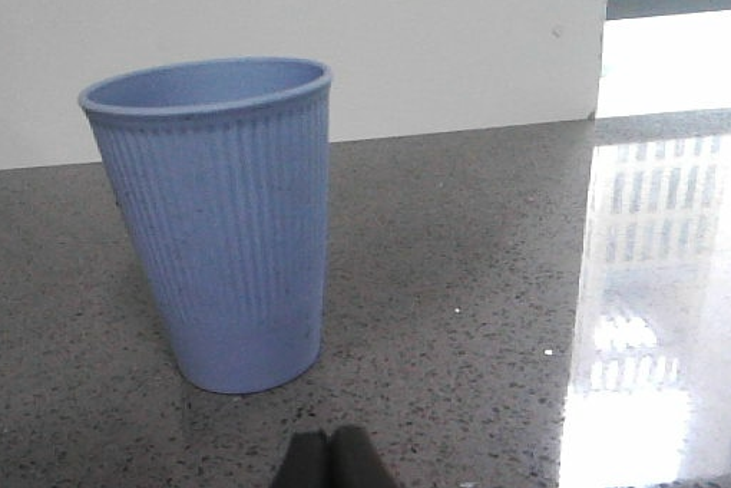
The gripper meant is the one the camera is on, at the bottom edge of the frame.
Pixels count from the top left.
Q: how far is the pale blue ribbed cup at (224,220) off the gripper centerline, left or right?
A: Left: 34 millimetres.
Q: How much approach distance remains between the fingertips and the pale blue ribbed cup at (224,220)?
A: 114 millimetres.
